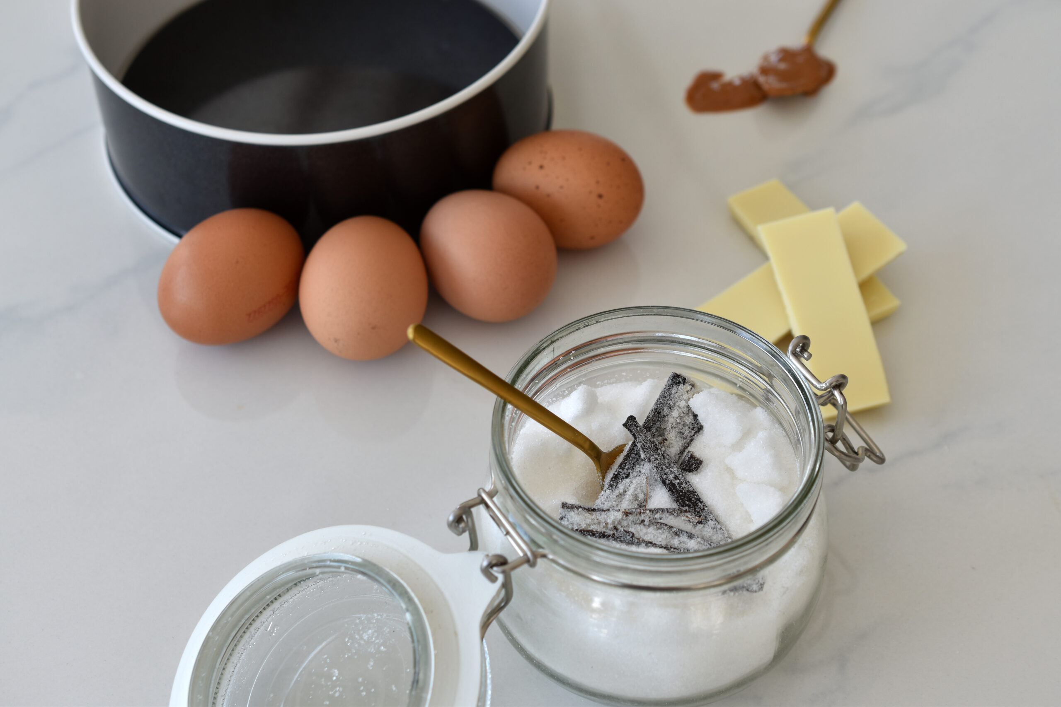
For a two-finger grasp, how wide is the brown egg at pixel (573, 186) (centimetres)? A rough figure will do.
Answer:
around 5 centimeters
What's the length of the vector from the jar metal clasp at pixel (493, 561) to the brown egg at pixel (573, 186) (centimetres)? A rough figure will do.
Answer:
around 20 centimeters
